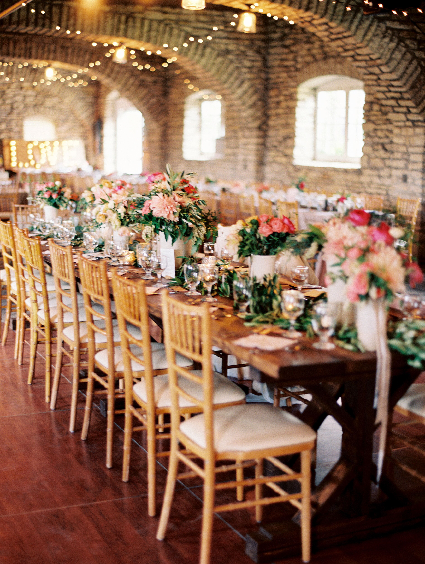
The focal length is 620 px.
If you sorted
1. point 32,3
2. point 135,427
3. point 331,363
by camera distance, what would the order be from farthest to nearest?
point 32,3
point 135,427
point 331,363

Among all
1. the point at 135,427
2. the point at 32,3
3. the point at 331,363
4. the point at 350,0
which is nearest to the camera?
the point at 331,363

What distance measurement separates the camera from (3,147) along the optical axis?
1802 centimetres

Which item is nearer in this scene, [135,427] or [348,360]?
[348,360]

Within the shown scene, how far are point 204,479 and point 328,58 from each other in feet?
29.1

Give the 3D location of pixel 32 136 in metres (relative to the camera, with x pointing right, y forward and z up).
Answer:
(-5.54, 19.16, 4.49)

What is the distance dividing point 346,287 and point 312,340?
26cm

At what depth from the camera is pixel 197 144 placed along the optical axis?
14.1m

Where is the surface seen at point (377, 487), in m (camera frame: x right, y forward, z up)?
(0.74, 2.79, -0.92)

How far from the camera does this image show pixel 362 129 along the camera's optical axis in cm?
955

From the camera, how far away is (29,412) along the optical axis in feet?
12.4

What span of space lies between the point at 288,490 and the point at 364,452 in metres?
0.64

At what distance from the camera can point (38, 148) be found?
61.1 feet

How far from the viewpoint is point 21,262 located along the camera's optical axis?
429 cm

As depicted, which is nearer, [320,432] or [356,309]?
[356,309]

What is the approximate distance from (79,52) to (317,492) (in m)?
11.9

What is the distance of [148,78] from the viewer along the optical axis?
46.6 feet

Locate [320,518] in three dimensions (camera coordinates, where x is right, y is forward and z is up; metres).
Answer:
(0.43, 2.48, -0.95)

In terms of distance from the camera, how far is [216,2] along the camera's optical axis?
336 inches

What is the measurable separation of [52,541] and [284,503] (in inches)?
41.0

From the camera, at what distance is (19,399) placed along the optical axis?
395 centimetres

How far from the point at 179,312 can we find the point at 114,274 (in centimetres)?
58

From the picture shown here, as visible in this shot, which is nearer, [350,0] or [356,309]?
[356,309]
